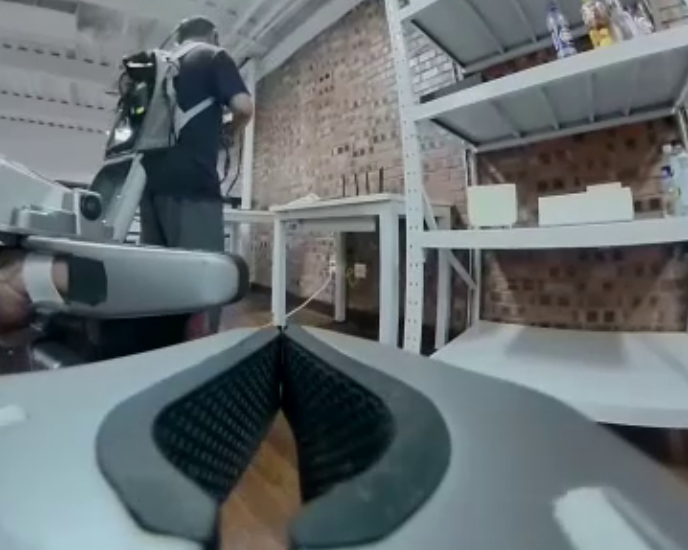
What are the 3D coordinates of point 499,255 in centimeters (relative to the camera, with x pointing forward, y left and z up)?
(126.9, -68.9, 5.7)

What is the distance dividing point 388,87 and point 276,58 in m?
1.574

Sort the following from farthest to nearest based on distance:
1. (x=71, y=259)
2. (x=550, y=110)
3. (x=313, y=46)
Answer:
(x=313, y=46) > (x=550, y=110) > (x=71, y=259)

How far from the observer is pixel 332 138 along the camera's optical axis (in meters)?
1.879

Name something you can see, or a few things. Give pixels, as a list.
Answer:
- shelves (581,69)

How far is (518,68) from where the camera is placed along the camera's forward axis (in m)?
1.031

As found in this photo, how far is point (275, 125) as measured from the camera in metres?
2.380

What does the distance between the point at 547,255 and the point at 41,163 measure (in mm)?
6509

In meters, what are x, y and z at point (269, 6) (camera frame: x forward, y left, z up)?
(1.647, 0.546, 2.157)

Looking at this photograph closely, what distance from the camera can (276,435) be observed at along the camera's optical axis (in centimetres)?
82.7

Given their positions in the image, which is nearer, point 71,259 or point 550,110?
point 71,259

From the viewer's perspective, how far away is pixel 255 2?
60.46 inches

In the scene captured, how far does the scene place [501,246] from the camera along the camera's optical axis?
71.1 cm

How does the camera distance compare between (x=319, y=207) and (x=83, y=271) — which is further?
(x=319, y=207)

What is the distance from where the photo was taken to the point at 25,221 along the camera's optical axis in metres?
0.098

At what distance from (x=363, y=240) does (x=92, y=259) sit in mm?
1732

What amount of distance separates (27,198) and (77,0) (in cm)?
337.2

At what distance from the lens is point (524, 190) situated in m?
1.157
